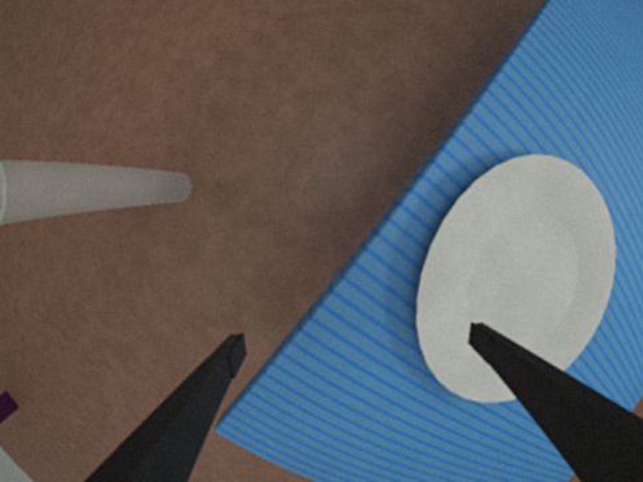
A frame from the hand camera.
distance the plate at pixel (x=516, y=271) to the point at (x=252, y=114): 78.8 cm
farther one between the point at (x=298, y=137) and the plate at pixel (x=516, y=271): the point at (x=298, y=137)
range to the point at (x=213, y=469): 103.7 cm
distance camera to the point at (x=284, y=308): 88.7 cm
